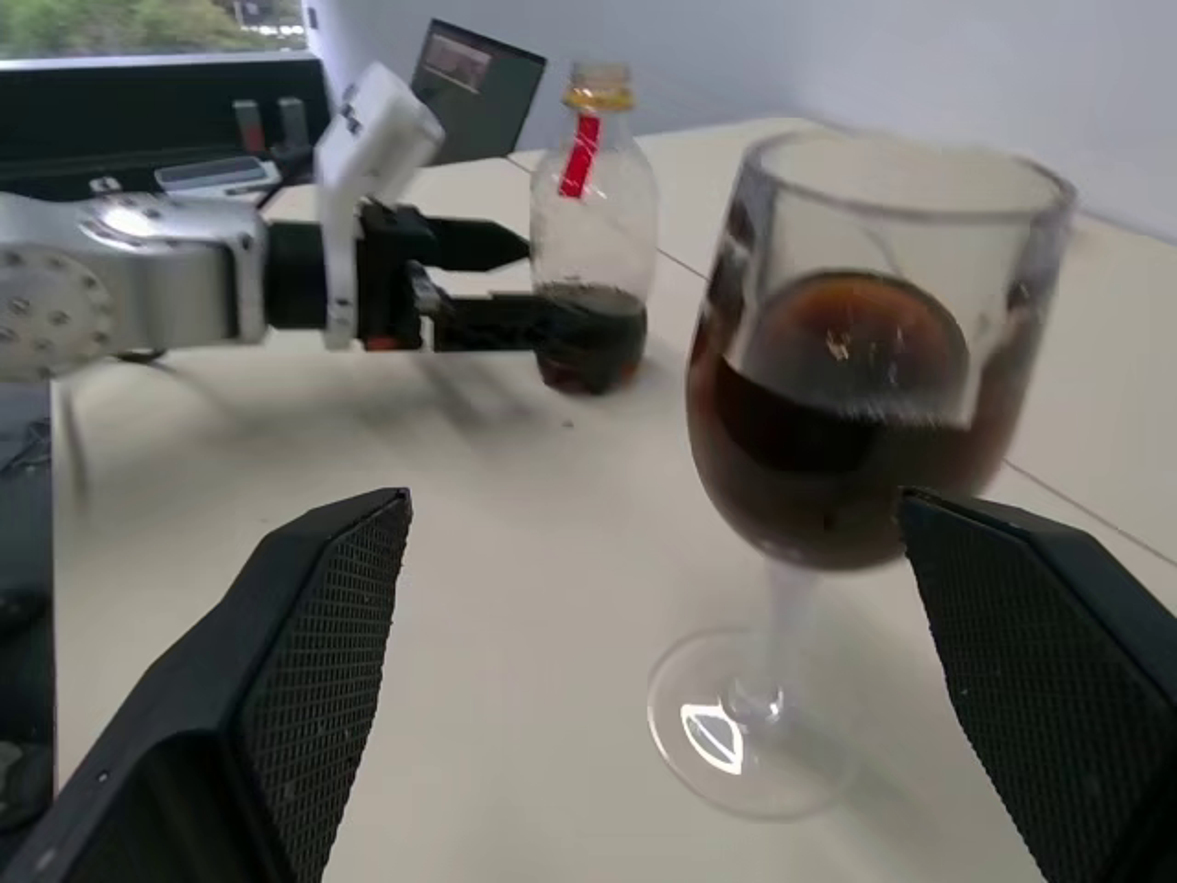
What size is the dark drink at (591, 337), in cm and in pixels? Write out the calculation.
Real size ≈ 5.7 cm
Edge pixels: (589, 393), (593, 286)
Size in pixels = √((593 - 589)² + (393 - 286)²) = 107 px
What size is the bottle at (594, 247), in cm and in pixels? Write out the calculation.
Real size ≈ 15.7 cm
Edge pixels: (594, 65), (594, 392)
Size in pixels = 392 - 65 = 327 px
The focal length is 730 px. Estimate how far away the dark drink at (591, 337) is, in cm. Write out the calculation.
Depth = focal length · real size / size in pixels = 730 · 5.7 / 107 = 38.9 cm
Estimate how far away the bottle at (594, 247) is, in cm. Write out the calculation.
Depth = focal length · real size / size in pixels = 730 · 15.7 / 327 = 35.0 cm
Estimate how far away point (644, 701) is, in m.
0.242
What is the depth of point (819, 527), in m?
0.149
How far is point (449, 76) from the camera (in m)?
0.974
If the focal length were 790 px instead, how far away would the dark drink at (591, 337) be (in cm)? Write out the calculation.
Depth = focal length · real size / size in pixels = 790 · 5.7 / 107 = 42.1 cm
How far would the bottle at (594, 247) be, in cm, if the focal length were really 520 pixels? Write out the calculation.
Depth = focal length · real size / size in pixels = 520 · 15.7 / 327 = 25.0 cm
